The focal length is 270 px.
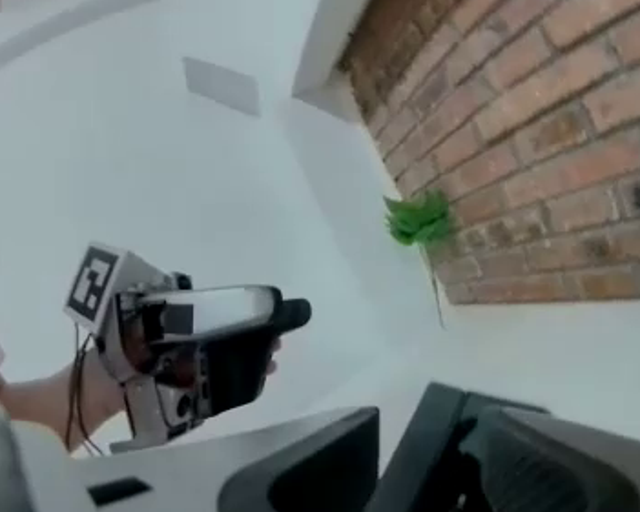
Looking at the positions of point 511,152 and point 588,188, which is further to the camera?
point 511,152

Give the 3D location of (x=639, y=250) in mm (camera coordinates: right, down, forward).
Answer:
(405, -15, 197)

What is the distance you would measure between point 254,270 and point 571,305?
0.694 metres

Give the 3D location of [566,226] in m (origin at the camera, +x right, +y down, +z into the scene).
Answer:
(0.359, -0.051, 0.298)

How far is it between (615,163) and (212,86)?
924mm

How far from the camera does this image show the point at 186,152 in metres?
0.745

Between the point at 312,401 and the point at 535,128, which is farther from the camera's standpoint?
the point at 312,401

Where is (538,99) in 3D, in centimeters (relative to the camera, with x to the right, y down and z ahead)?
(28.3, -23.3, 27.2)

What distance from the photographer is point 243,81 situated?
2.299ft

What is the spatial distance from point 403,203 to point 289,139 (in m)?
0.343

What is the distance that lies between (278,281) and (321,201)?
21.9 cm

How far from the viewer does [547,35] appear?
0.221 meters

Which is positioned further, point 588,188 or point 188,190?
point 188,190

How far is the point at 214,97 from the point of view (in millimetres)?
765

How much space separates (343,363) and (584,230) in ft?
1.902

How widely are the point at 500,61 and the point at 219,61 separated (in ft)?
2.200

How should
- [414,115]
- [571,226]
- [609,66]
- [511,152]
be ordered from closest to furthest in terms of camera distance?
[609,66] < [571,226] < [511,152] < [414,115]

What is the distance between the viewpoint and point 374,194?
2.258 ft

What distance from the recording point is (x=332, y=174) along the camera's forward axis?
2.245ft

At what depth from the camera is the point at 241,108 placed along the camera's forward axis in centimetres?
77.3

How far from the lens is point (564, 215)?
0.295 m

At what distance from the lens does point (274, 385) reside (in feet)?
2.105

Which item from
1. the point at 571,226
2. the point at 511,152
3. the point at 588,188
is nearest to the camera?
the point at 588,188
